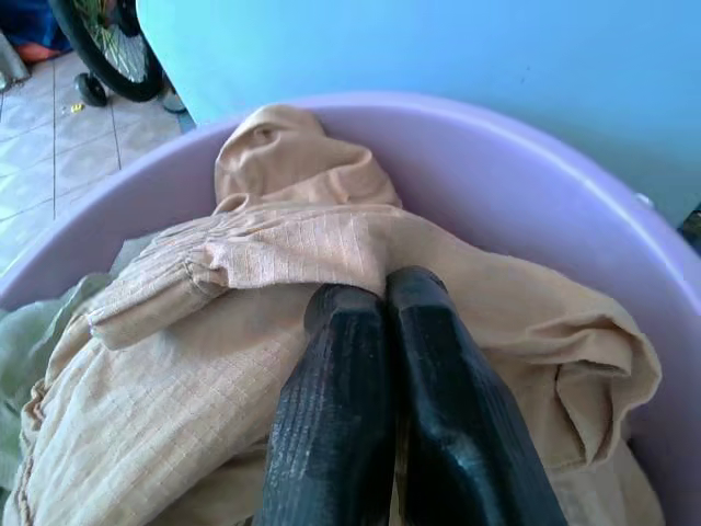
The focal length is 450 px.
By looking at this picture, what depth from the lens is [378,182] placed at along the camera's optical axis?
0.226 m

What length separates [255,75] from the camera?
0.292 m

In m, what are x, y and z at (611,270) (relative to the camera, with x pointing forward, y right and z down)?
(0.179, 0.106, 0.005)

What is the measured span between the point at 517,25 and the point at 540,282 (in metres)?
0.150

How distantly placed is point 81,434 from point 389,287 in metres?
0.086

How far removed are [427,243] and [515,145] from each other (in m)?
0.112

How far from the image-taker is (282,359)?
97 mm

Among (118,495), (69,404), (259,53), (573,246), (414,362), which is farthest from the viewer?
(259,53)

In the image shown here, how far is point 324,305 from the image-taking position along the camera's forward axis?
8.2cm

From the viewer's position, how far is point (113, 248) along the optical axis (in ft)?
0.802

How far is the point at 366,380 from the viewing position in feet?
0.204

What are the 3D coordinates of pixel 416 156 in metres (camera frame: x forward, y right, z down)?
(0.240, 0.036, -0.054)

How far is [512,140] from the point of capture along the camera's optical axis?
0.677 feet

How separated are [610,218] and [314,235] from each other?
0.443 feet

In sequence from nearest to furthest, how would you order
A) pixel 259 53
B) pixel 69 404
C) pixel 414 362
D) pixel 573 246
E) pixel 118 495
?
pixel 414 362, pixel 118 495, pixel 69 404, pixel 573 246, pixel 259 53

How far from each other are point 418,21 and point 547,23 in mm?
62

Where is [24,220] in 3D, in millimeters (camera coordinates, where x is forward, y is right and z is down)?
(1206, -883, -98)

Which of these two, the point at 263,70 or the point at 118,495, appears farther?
the point at 263,70

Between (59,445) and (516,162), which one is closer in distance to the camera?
(59,445)

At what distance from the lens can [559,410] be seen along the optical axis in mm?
119

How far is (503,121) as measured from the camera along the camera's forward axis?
0.697 feet

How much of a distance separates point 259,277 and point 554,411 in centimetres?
8.6

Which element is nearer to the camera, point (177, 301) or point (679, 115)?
point (177, 301)
